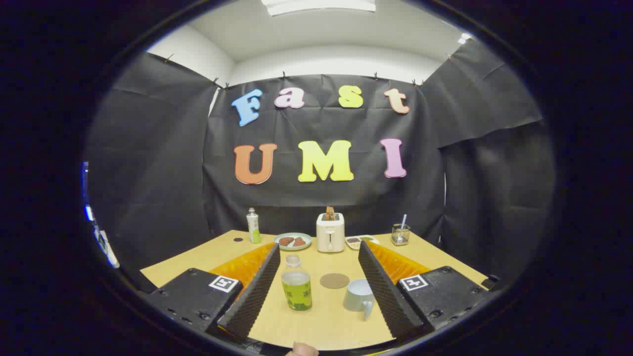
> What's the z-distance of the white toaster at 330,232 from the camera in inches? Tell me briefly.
The distance between the lens and the white toaster at 330,232 is 25.9 inches.
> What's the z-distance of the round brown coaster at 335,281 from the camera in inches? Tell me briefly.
The distance between the lens and the round brown coaster at 335,281 is 16.2 inches.
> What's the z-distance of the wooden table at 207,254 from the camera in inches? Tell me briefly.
The distance between the lens and the wooden table at 207,254 is 18.5 inches.
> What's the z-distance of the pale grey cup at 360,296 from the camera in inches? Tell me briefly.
The distance between the lens and the pale grey cup at 360,296 is 9.7 inches.
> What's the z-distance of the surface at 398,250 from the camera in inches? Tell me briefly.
The distance between the lens and the surface at 398,250 is 24.0 inches.
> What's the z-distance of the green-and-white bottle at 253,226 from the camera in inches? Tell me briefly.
The distance between the lens and the green-and-white bottle at 253,226 is 29.1 inches.
